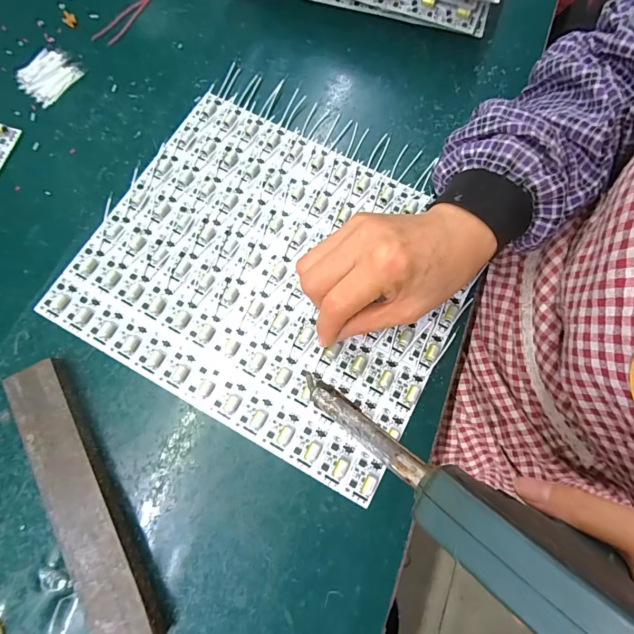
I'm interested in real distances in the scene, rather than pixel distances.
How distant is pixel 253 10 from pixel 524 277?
1.241ft

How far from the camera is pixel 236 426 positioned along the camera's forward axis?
0.842 feet

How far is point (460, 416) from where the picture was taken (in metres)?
0.327

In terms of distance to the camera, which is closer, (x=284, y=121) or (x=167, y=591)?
(x=167, y=591)

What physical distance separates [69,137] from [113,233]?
0.110 metres

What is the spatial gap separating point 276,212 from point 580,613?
287mm

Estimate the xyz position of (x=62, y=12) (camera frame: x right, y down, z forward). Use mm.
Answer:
(-255, -304, 356)

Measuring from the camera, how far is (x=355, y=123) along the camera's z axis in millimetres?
326

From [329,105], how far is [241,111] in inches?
3.21

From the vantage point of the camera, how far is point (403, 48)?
35.1 centimetres

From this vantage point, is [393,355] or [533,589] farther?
[393,355]

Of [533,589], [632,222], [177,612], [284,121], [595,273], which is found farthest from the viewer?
[284,121]

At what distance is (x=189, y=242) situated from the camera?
0.293 metres

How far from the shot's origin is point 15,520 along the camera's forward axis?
0.788 feet

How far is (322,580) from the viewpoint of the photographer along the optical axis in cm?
23.3

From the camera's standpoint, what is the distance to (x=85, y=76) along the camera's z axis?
1.103 ft

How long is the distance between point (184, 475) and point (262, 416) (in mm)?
67

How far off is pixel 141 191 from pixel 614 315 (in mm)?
347

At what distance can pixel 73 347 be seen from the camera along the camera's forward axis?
27.1cm

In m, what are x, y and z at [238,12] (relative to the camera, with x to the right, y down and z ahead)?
(-0.081, -0.311, 0.365)

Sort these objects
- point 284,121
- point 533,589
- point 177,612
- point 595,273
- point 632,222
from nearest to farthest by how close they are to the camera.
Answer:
point 533,589
point 632,222
point 595,273
point 177,612
point 284,121

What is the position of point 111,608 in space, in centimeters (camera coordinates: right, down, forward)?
(-12.4, 17.6, 21.5)

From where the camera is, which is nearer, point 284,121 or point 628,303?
point 628,303
